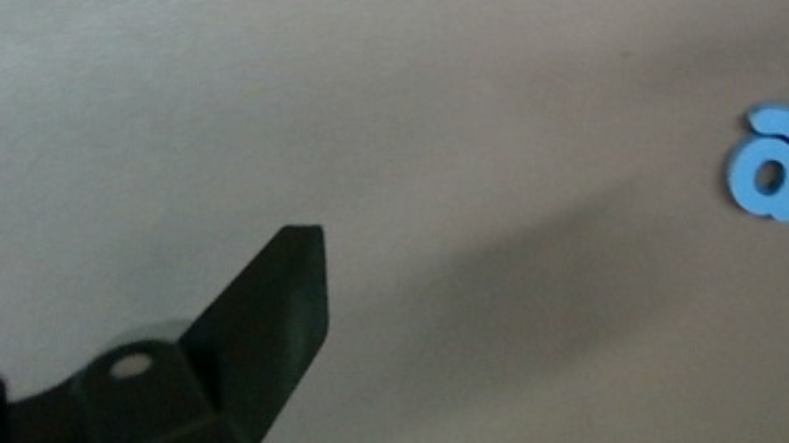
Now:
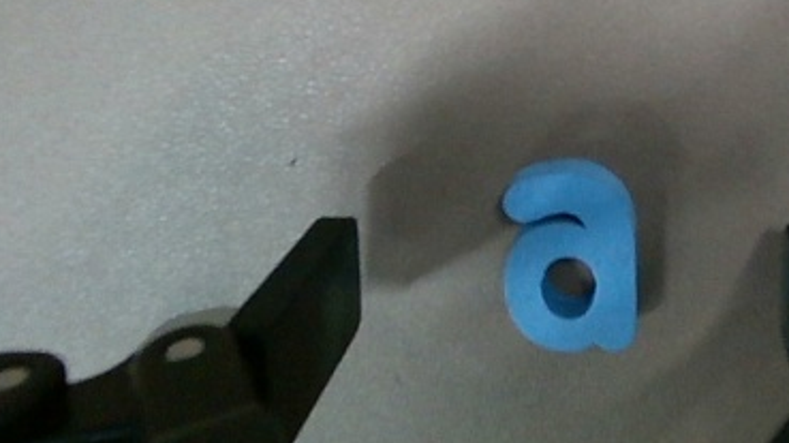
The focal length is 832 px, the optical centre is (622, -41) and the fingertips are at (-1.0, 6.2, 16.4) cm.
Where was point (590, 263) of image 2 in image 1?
[786, 168]
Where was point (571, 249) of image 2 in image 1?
[779, 157]
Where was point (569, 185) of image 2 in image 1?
out of view
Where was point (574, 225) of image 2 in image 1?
[786, 143]
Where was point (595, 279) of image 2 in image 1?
[785, 177]
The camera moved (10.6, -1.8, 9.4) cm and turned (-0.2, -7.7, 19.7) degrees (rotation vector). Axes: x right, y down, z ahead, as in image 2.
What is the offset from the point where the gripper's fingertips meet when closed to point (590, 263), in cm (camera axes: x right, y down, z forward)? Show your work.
Match in image 1: (786, 168)
Lens distortion: small
Without the rotation = (786, 168) rotated by (0.2, 7.7, -19.7) degrees = (968, 84)
Parallax in x = 968 - 590 = 378 px
Pixels from centre = 968 - 622 = 346 px
Depth = (focal length × move right - pixels from centre × move ahead) / parallax = (832 × 10.6 - 346 × 9.4) / 378 = (8819.2 - 3252.4) / 378 = 5566.8 / 378 = 14.7 cm
Right of the camera = (x - centre x) × depth / focal length = (590 - 622) × 14.7 / 832 = -0.6 cm
Down from the camera = (y - centre y) × depth / focal length = (263 - (-41)) × 14.7 / 832 = 5.4 cm
From the fingertips = (right, down, depth) - fingertips = (-0.6, 5.4, 14.7) - (-1.0, 6.2, 16.4) = (0.4, -0.8, -1.7) cm
Is that point where the fingertips would close? yes
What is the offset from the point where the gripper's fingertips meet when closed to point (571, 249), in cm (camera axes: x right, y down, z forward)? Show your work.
Match in image 1: (779, 157)
Lens distortion: small
Without the rotation = (779, 157) rotated by (0.2, 7.7, -19.7) degrees = (957, 75)
Parallax in x = 957 - 571 = 386 px
Pixels from centre = 957 - 622 = 335 px
Depth = (focal length × move right - pixels from centre × move ahead) / parallax = (832 × 10.6 - 335 × 9.4) / 386 = (8819.2 - 3149) / 386 = 5670.2 / 386 = 14.7 cm
Right of the camera = (x - centre x) × depth / focal length = (571 - 622) × 14.7 / 832 = -0.9 cm
Down from the camera = (y - centre y) × depth / focal length = (249 - (-41)) × 14.7 / 832 = 5.1 cm
From the fingertips = (right, down, depth) - fingertips = (-0.9, 5.1, 14.7) - (-1.0, 6.2, 16.4) = (0.1, -1.1, -1.7) cm
Is that point where the fingertips would close? maybe
